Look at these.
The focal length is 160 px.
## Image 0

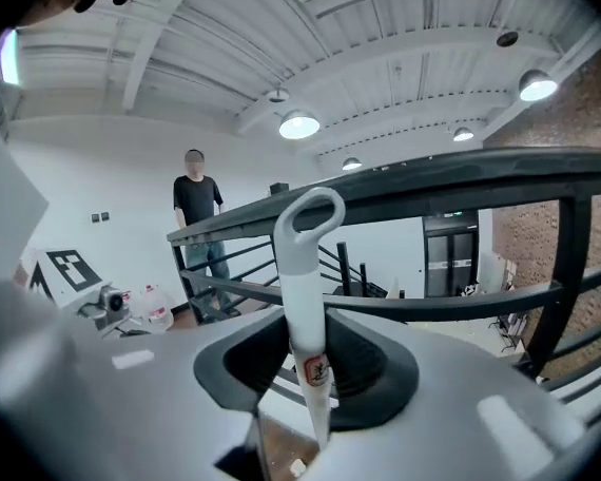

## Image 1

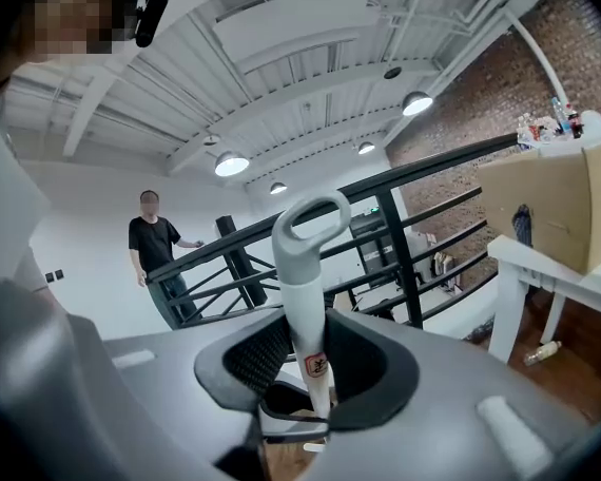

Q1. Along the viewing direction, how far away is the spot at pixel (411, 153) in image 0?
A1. Its depth is about 3.87 metres.

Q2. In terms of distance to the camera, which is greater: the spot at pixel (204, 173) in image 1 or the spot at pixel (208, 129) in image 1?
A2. The spot at pixel (204, 173) in image 1, it's more distant.

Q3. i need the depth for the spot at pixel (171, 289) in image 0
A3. Estimated at 1.74 metres.

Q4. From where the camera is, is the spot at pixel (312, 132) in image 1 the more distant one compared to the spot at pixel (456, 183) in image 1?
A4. yes

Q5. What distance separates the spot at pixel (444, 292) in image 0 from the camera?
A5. Somewhere near 4.43 metres.

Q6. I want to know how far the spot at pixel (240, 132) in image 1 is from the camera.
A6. Depth: 2.75 metres.

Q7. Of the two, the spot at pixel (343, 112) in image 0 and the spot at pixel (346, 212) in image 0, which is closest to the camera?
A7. The spot at pixel (346, 212) in image 0 is nearer the lens.

